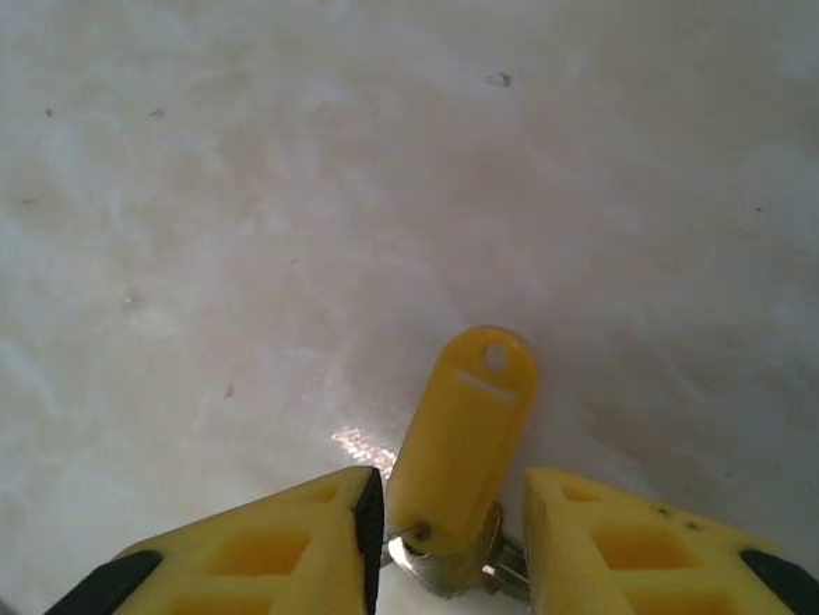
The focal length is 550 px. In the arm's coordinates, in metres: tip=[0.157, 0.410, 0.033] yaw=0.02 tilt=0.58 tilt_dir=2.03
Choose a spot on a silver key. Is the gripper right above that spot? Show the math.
Silver key: pixel (492, 562)
Where the gripper would land: (473, 467)
Error right in the image ≈ 0.003 m
Error up in the image ≈ -0.021 m
Image right, in the arm's axes = (cos(yaw), sin(yaw)) = (cos(0.02), sin(0.02)) = (1.000, 0.020)
Image up, in the arm's axes = (-sin(yaw), cos(yaw)) = (-0.020, 1.000)
Move = error right * image right + error up * image up = 0.003 * (1.000, 0.020) + (-0.021) * (-0.020, 1.000) = (0.003, -0.021) m
Target = tip + move = (0.157, 0.410) + (0.003, -0.021) = (0.160, 0.389) m
Length of the move = sqrt(0.003^2 + (-0.021)^2) = 0.021 m
Lined up (within 0.02 m)? 0.021 >= 0.02, so no
